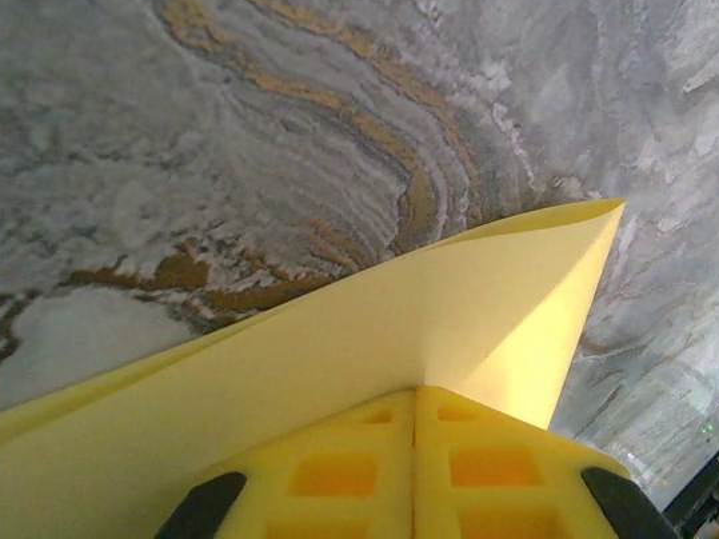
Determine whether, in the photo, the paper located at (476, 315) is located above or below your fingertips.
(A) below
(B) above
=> (B)
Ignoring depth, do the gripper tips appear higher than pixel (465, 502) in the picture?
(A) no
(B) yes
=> (B)
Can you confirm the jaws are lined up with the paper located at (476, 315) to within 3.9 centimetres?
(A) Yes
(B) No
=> (A)
